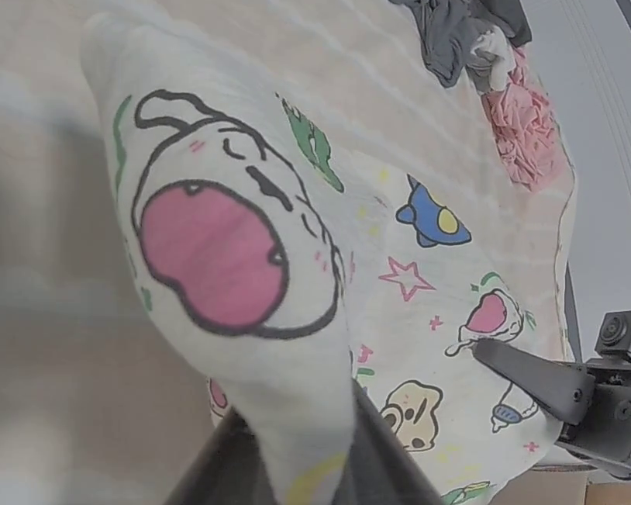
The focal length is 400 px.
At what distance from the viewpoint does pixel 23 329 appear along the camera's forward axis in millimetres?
130

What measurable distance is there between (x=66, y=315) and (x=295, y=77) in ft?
0.718

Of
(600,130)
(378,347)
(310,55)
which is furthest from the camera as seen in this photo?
(600,130)

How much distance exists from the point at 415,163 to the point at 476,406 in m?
0.272

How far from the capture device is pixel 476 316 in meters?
0.205

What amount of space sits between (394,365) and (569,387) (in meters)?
0.105

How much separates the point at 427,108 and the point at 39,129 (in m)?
0.437

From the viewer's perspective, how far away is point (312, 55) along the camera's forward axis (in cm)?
29.6

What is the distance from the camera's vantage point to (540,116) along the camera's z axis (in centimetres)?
71.1

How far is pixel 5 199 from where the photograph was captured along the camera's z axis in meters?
0.128

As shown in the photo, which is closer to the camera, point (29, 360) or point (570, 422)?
point (29, 360)

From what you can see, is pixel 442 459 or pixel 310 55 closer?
pixel 442 459

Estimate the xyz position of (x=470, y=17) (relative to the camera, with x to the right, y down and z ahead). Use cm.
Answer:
(25.6, -36.7, 55.0)

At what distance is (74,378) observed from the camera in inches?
5.64

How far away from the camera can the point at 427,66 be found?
0.503 meters

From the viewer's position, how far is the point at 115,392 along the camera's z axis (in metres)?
0.155

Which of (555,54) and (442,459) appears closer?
(442,459)

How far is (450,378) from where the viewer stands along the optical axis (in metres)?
0.196

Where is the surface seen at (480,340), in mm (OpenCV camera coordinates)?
(84, 47, 202)

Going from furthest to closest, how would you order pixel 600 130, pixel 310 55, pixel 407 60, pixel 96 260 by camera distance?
1. pixel 600 130
2. pixel 407 60
3. pixel 310 55
4. pixel 96 260

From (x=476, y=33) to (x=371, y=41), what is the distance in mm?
306

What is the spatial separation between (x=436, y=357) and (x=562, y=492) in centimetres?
108.2

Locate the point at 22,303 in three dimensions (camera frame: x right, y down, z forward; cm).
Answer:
(-10.8, 2.3, 13.1)
